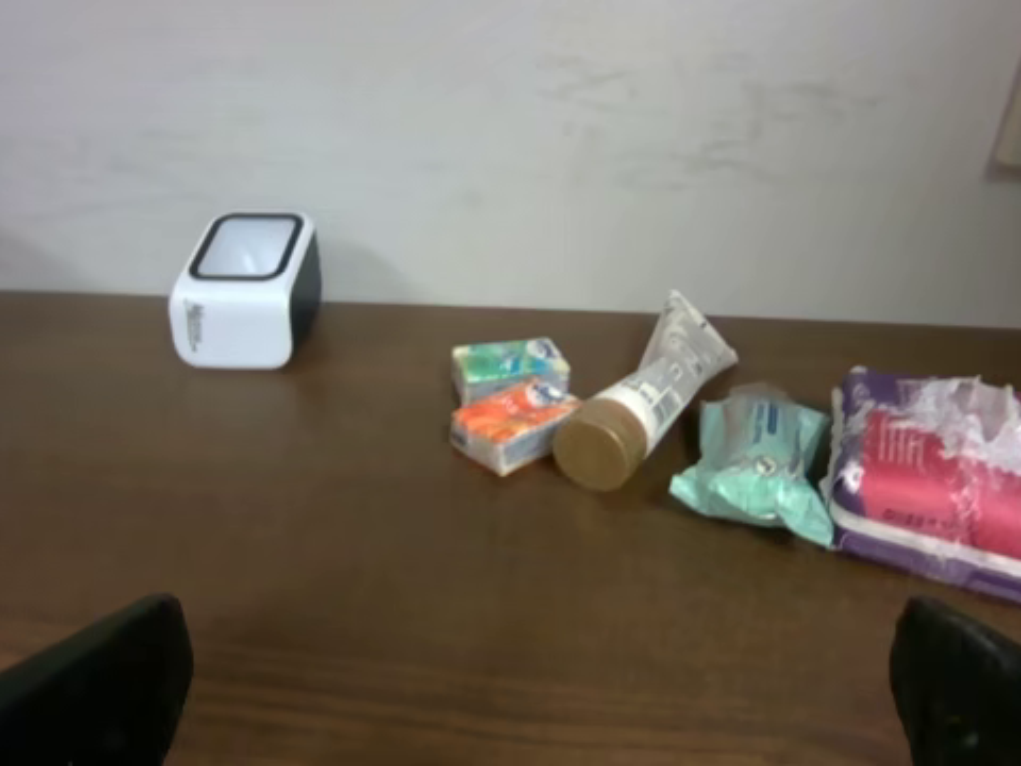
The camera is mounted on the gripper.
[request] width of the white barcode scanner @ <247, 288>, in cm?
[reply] ~11.3 cm
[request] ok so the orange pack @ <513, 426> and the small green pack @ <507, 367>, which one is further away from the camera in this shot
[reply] the small green pack
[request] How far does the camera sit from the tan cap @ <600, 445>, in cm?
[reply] ~38.8 cm
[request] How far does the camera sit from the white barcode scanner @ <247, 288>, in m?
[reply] ~0.501 m
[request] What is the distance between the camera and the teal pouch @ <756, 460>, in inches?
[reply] ~14.1 in
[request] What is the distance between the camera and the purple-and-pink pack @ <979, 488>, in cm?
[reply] ~31.2 cm
